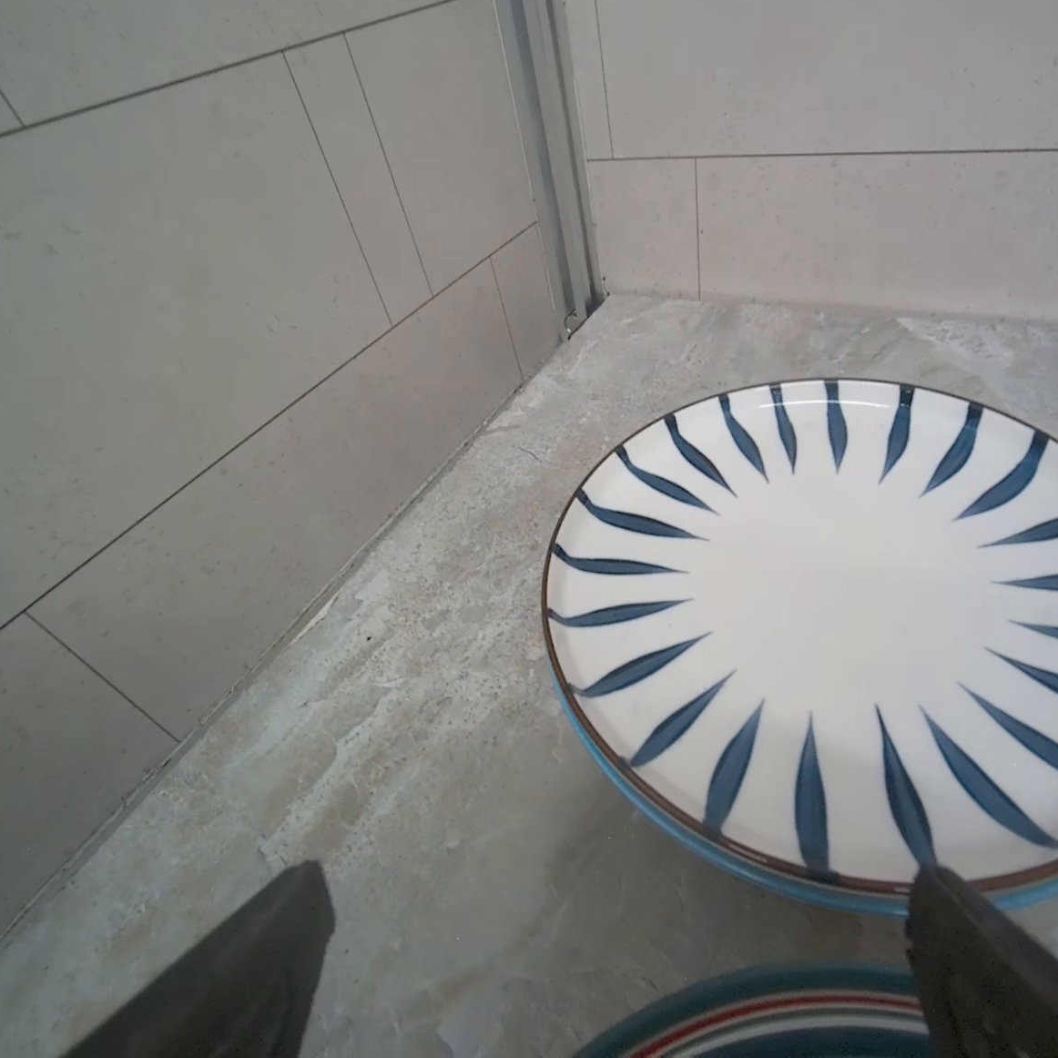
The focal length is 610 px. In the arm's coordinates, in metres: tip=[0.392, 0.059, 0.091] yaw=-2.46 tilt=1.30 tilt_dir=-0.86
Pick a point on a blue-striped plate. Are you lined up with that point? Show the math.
Blue-striped plate: at (878, 627)
Going straight down, the gripper lands at: (640, 994)
Gap right in the picture ~ 0.082 m
Gap up in the picture ~ 0.096 m
Picture right, in the arm's axes = (cos(yaw), sin(yaw)) = (cos(-2.46), sin(-2.46)) = (-0.777, -0.630)
Picture up, in the arm's axes = (-sin(yaw), cos(yaw)) = (0.630, -0.777)
Move = gap right * picture right + gap up * picture up = 0.082 * (-0.777, -0.630) + 0.096 * (0.630, -0.777) = (-0.003, -0.126) m
Goal = tip + move = (0.392, 0.059) + (-0.003, -0.126) = (0.389, -0.067) m
Length of the move = sqrt((-0.003)**2 + (-0.126)**2) = 0.126 m
Lined up (within 0.02 m)? 0.126 >= 0.02, so no
